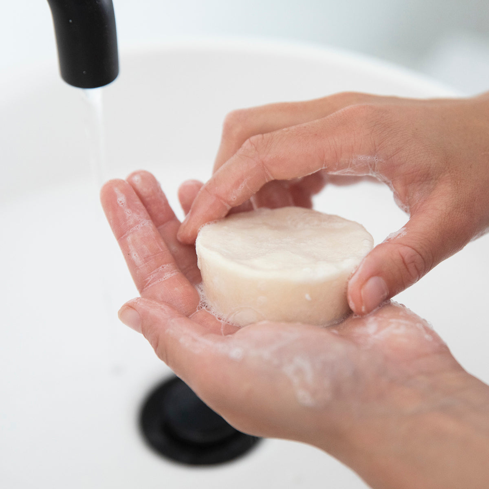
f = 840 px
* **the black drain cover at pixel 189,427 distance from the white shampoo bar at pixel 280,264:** 10.8cm
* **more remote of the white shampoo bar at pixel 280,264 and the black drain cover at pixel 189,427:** the black drain cover
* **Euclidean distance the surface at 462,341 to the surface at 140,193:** 17.4cm
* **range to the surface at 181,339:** 31.9cm
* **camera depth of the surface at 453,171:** 35.7cm
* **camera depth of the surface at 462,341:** 41.7cm
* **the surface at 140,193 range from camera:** 39.9cm
